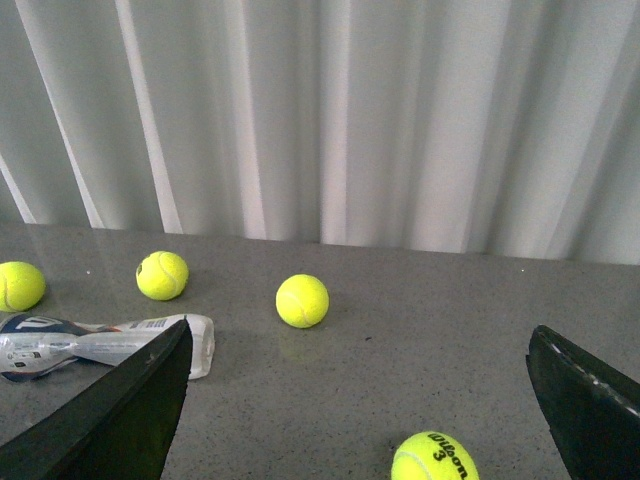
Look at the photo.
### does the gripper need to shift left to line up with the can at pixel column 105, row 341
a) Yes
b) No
a) Yes

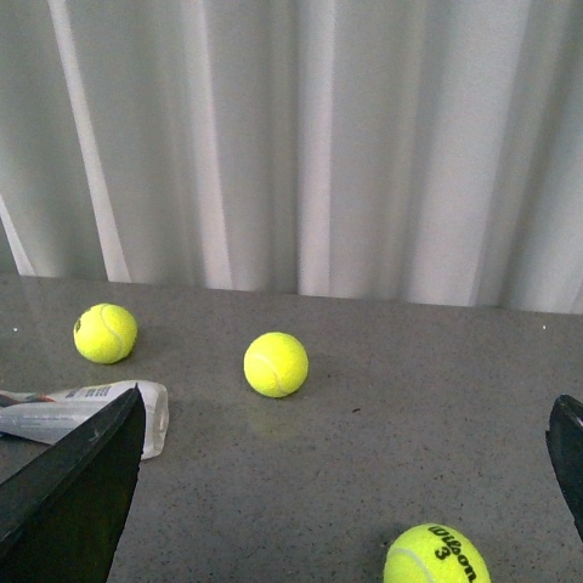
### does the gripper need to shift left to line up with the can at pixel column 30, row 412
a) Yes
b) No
a) Yes

